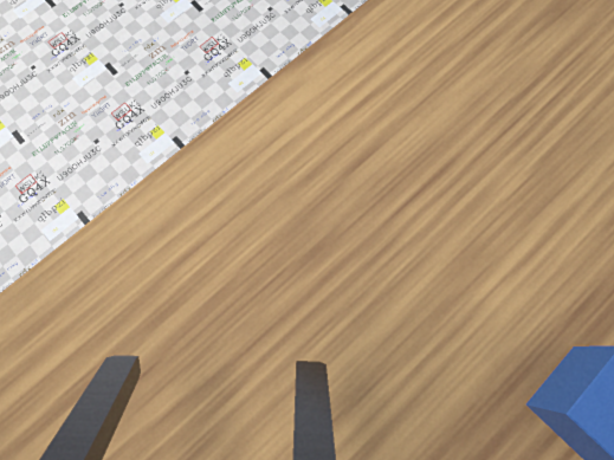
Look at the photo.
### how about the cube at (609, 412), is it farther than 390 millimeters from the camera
No.

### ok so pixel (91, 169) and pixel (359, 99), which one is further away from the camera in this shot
Pixel (91, 169).

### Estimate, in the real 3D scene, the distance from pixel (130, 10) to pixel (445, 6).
1314 millimeters.

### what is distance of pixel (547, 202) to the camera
206 millimeters.

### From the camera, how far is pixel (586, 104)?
217 millimeters.

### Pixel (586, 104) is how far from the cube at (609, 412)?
133 millimeters.

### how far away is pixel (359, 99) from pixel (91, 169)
1126 millimeters.

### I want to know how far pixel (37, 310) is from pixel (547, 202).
217 millimeters.

